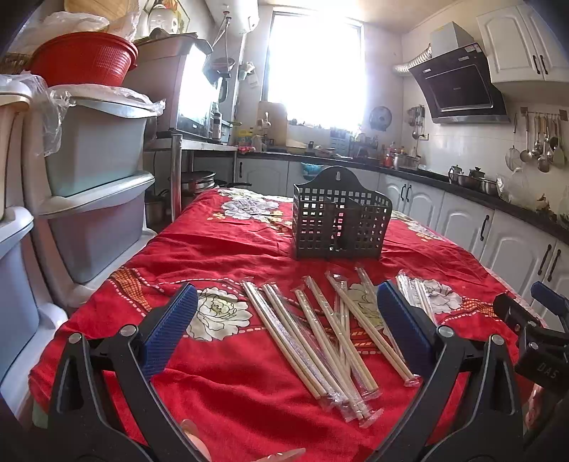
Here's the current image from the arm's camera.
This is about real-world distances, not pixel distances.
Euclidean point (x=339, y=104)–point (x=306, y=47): 0.8 metres
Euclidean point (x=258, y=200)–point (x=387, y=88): 2.4 metres
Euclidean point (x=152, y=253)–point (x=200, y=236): 0.1 metres
